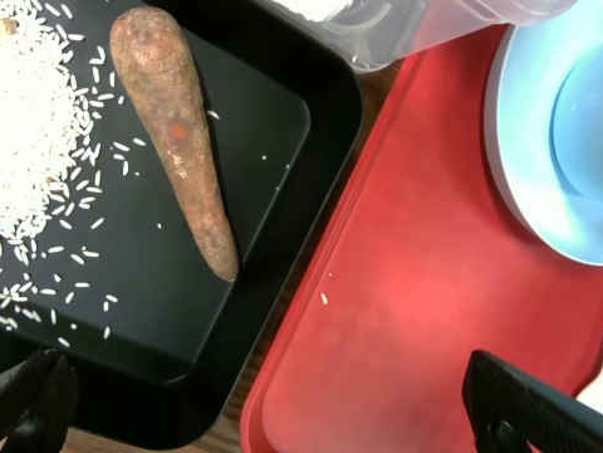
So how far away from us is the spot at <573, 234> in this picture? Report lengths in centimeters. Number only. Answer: 27.3
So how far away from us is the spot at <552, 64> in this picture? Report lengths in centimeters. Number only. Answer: 25.4
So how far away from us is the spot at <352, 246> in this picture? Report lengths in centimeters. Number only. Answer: 22.9
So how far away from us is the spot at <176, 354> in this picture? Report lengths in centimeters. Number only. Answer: 20.5
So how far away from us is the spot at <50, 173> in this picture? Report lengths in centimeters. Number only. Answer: 17.5
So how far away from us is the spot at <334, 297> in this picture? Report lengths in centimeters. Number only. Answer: 22.9
